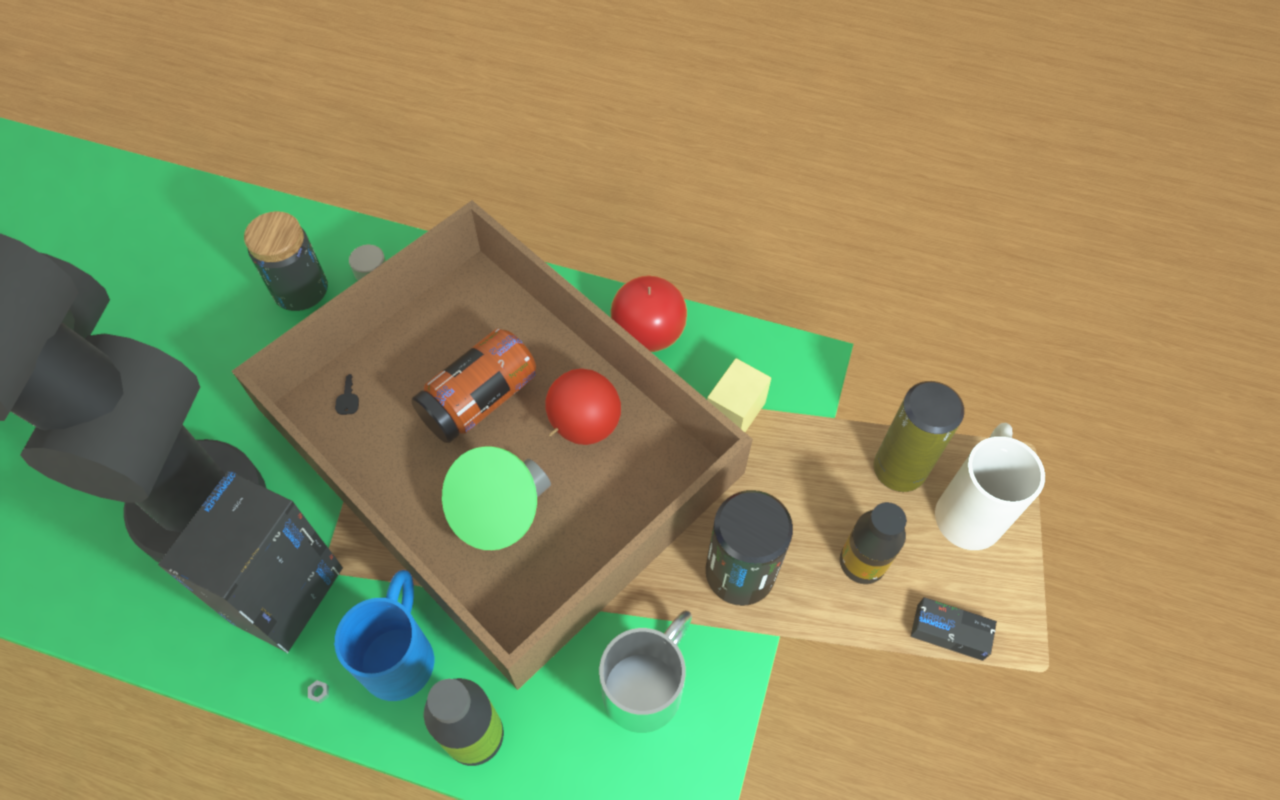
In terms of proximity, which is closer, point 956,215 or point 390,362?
point 390,362

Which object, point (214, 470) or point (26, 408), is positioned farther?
point (214, 470)

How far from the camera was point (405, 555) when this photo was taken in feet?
2.809

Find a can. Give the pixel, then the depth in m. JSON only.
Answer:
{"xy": [918, 435], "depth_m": 0.867}

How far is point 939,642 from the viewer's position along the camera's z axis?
0.887 metres

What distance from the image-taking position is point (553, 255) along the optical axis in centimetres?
222.0

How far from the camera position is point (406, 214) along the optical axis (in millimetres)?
2274

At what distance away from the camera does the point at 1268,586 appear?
185.6 cm

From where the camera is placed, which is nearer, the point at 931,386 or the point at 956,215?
the point at 931,386

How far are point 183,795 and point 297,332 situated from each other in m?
1.102

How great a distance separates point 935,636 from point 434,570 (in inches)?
18.11

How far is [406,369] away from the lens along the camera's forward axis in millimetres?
1031

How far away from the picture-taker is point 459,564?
3.044 ft

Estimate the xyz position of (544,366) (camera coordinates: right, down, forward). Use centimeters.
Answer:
(-10.0, -3.5, 103.3)

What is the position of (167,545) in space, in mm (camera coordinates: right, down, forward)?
(-432, 133, 903)

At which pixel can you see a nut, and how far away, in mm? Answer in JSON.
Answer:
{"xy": [314, 688], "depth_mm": 872}

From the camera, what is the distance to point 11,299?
26.24 inches

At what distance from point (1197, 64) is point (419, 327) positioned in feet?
7.727

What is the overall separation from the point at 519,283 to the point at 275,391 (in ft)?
0.910
